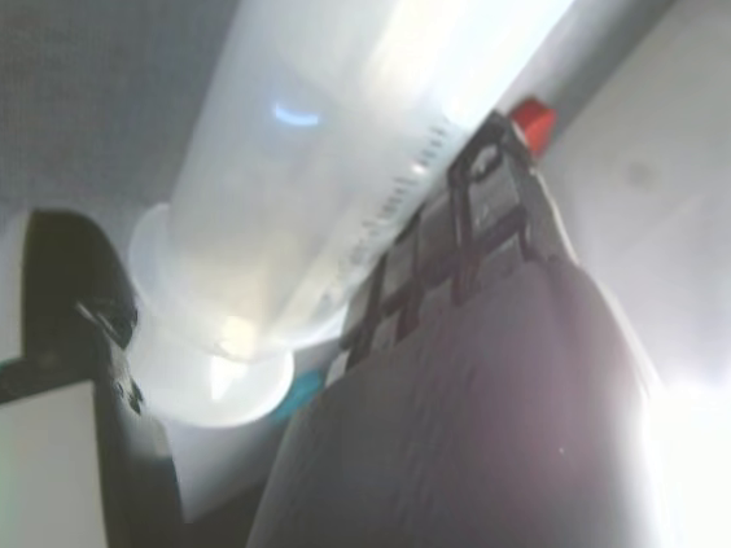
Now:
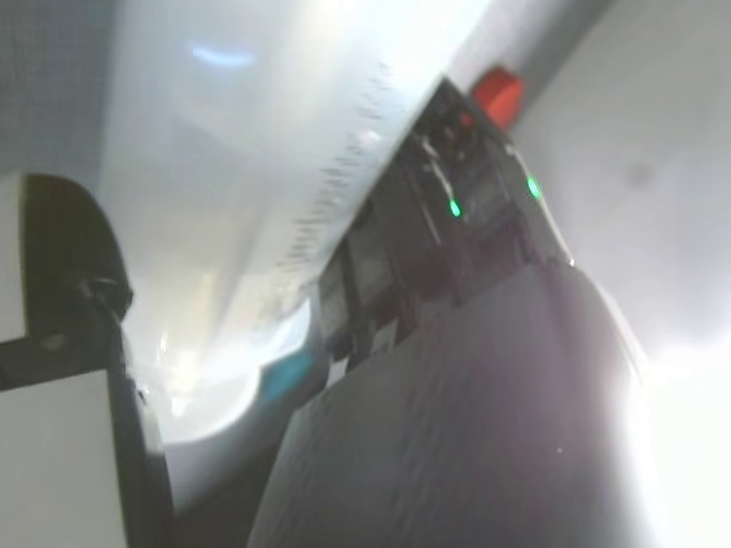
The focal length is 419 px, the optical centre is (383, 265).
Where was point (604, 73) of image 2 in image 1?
[615, 104]
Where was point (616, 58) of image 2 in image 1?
[627, 91]
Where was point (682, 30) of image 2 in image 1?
[689, 66]
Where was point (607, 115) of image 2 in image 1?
[618, 143]
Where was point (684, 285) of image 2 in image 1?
[696, 308]
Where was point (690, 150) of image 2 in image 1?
[698, 177]
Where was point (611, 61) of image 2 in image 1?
[622, 93]
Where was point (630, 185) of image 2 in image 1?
[641, 209]
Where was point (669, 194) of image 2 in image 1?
[679, 219]
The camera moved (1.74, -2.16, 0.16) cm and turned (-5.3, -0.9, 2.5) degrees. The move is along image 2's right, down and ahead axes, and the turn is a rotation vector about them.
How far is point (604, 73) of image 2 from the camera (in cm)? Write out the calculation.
Same point in image 1: (615, 104)
Lens distortion: small
Without the rotation = (615, 104) rotated by (5.3, 0.9, -2.5) degrees = (625, 45)
Disparity in y = 45 − 73 = -28 px
Pixels from centre = 45 − 265 = -220 px
Depth = (focal length × move down − pixels from centre × move ahead) ÷ disparity = (419 × (-2.16) − (-220) × 0.16) ÷ (-28) = (-905.04 − (-35.2)) ÷ (-28) = -869.84 ÷ (-28) = 31.1 cm
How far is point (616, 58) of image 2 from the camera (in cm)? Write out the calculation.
Same point in image 1: (627, 91)
Lens distortion: small
Without the rotation = (627, 91) rotated by (5.3, 0.9, -2.5) degrees = (638, 30)
Disparity in y = 30 − 58 = -28 px
Pixels from centre = 30 − 265 = -235 px
Depth = (focal length × move down − pixels from centre × move ahead) ÷ disparity = (419 × (-2.16) − (-235) × 0.16) ÷ (-28) = (-905.04 − (-37.6)) ÷ (-28) = -867.44 ÷ (-28) = 31.0 cm
